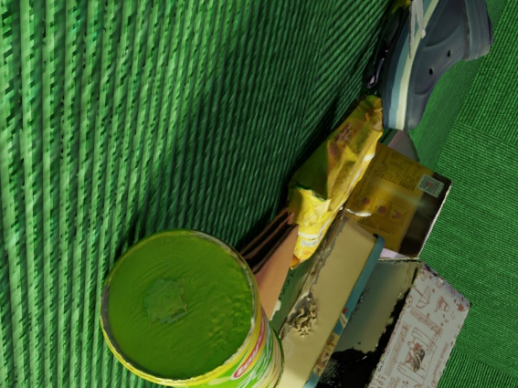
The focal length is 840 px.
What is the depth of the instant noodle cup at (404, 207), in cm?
90.4
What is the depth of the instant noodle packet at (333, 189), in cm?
70.3
